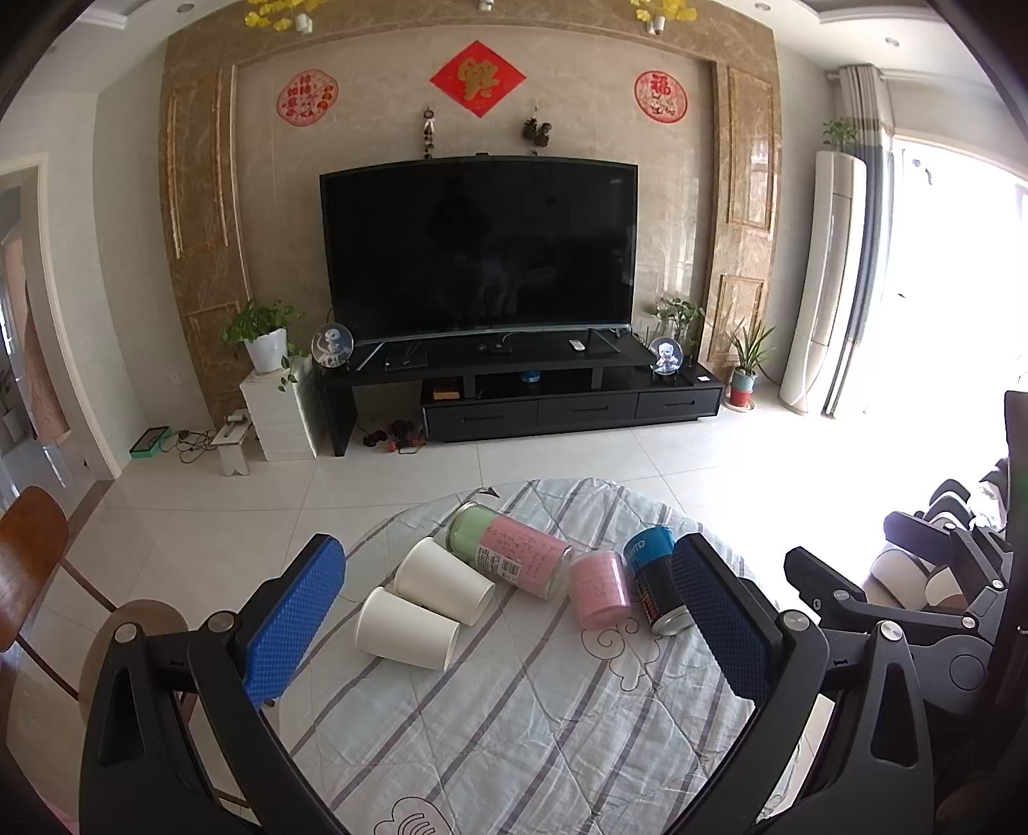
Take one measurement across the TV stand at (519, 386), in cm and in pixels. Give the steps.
Physical span ≈ 50.0 cm
Edge pixels: (514, 333), (524, 435)
Span in the image = √((524 - 514)² + (435 - 333)²) = 102 px
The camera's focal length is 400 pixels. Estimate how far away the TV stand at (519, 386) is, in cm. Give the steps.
Distance from the camera = focal length · physical span / span in the image = 400 · 50.0 / 102 = 196.1 cm
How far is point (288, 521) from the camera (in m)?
1.437
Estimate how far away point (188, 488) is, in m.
1.558
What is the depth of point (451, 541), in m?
0.431
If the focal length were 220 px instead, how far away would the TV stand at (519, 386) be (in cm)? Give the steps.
Distance from the camera = focal length · physical span / span in the image = 220 · 50.0 / 102 = 107.8 cm
